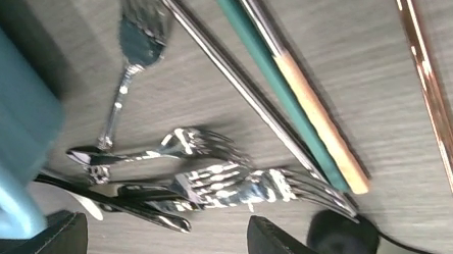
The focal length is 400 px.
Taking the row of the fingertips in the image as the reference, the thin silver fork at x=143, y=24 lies above it.
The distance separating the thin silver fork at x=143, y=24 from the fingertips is 10cm.
